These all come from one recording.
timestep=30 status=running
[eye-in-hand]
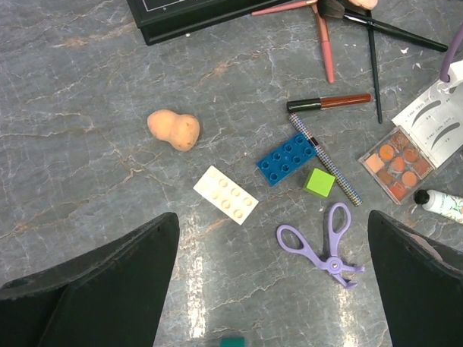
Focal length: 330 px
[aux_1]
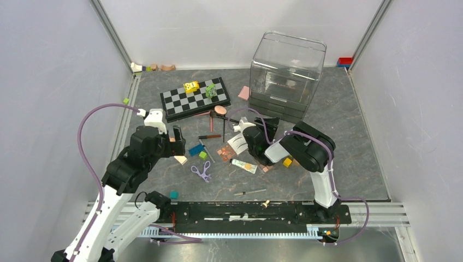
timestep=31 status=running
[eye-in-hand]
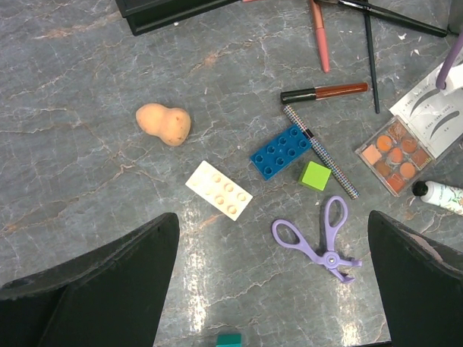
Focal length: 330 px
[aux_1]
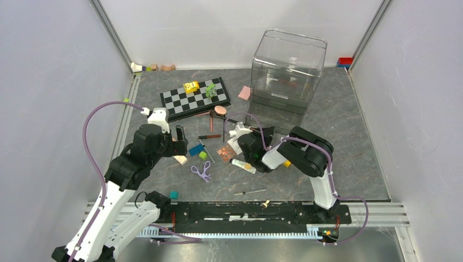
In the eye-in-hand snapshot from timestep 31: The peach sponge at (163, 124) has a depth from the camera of 32 centimetres.
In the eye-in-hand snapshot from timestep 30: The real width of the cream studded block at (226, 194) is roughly 3 centimetres.
